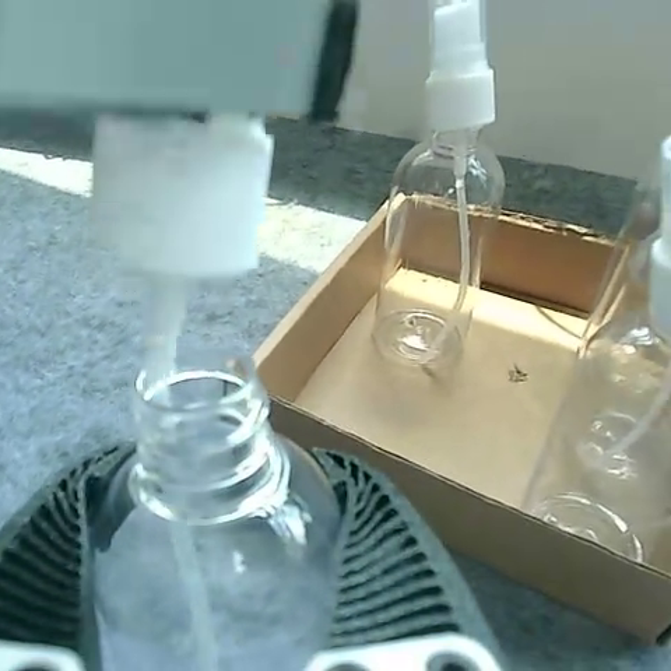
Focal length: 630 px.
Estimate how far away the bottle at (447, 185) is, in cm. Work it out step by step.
Real size ≈ 13.5 cm
Endpoints: (409, 364), (482, 29)
Apparent size = sqrt((482 - 409)^2 + (364 - 29)^2) = 343 px
Depth = focal length * real size / apparent size = 630 * 13.5 / 343 = 24.8 cm
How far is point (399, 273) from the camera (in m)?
0.27
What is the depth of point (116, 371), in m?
0.29
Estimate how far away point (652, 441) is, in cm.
24.1
